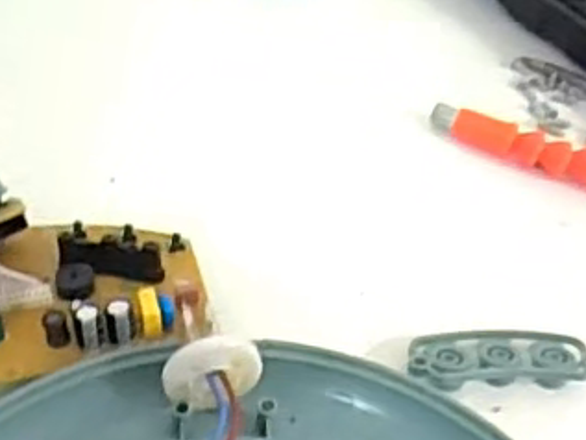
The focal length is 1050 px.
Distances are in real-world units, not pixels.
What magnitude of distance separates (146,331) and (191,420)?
0.118 feet

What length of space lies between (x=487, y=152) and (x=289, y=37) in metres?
0.114

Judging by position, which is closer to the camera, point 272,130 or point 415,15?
point 272,130

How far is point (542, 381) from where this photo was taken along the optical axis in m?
0.397

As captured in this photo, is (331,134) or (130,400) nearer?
(130,400)

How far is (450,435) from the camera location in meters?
0.356

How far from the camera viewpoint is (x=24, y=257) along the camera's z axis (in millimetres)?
393

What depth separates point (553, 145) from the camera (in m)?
0.468

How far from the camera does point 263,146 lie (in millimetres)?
468

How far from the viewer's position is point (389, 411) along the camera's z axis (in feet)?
1.179

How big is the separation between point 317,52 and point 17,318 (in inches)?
8.29

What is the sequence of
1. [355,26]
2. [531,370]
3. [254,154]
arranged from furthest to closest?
[355,26] > [254,154] > [531,370]

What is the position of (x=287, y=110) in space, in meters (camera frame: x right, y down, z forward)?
(-0.003, -0.051, 0.485)

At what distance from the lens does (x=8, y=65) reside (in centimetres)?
47.8

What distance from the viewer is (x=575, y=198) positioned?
468 mm

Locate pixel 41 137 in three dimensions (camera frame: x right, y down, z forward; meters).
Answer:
(-0.109, -0.036, 0.451)

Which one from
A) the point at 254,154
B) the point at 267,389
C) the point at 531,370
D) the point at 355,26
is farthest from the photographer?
the point at 355,26

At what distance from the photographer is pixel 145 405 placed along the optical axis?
0.357 m

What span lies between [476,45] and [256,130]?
0.128 m

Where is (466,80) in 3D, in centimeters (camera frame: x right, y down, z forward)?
(8.4, -6.8, 50.9)

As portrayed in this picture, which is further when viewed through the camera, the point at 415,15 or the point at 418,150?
the point at 415,15

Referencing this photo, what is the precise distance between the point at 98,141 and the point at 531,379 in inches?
8.11

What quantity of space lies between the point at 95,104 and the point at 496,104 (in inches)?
7.38
